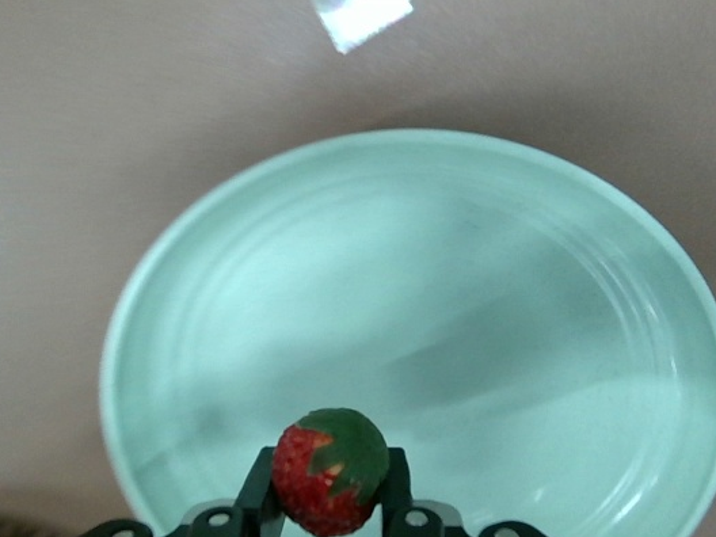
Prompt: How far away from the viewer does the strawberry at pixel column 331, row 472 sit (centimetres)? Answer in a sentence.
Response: From the lens, the strawberry at pixel column 331, row 472 is about 12.8 cm away.

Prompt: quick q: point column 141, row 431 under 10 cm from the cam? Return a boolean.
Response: False

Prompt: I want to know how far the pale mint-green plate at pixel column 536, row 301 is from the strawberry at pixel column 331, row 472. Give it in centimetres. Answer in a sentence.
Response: The direct distance between the pale mint-green plate at pixel column 536, row 301 and the strawberry at pixel column 331, row 472 works out to 8.5 cm.

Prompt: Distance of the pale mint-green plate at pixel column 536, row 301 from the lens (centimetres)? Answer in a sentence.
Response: From where the picture was taken, the pale mint-green plate at pixel column 536, row 301 is about 16.9 cm away.

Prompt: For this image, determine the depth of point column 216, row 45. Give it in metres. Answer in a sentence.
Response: Looking through the camera, point column 216, row 45 is about 0.158 m away.

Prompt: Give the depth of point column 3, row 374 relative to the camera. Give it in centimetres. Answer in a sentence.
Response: In camera coordinates, point column 3, row 374 has a depth of 20.4 cm.

